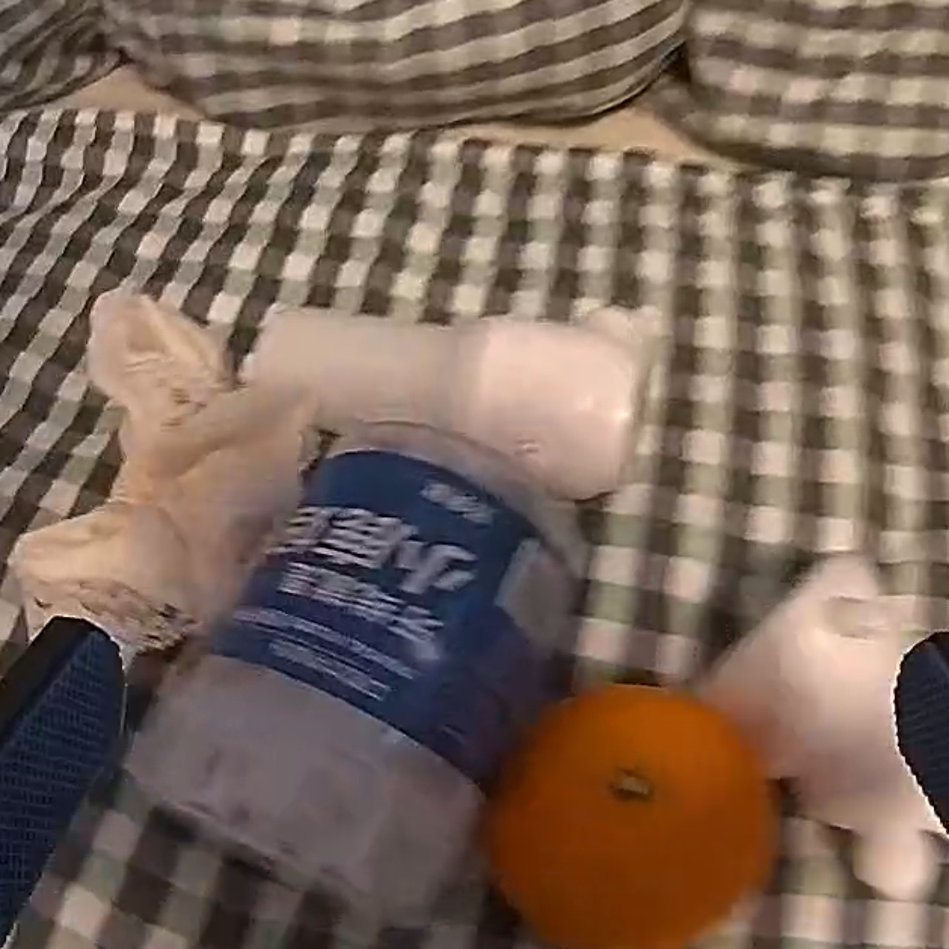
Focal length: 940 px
Moving the center of a region of interest from the blue label @ column 402, row 590 over to the orange @ column 628, row 829, is the horizontal move to the left or right?
(a) left
(b) right
(b)
Rotating the picture 90 degrees counterclockwise, which would sit farther left, the orange @ column 628, row 829 or the blue label @ column 402, row 590?
(a) the orange
(b) the blue label
(b)
For a loop over y counting up from 0 in top-left-origin pixel coordinates, which is reached first, the orange @ column 628, row 829 or the blue label @ column 402, row 590?
(a) the blue label
(b) the orange
(a)
To drag the orange @ column 628, row 829 toward the centre of the photo, which way should it be pulled, left or right?
(a) right
(b) left
(b)
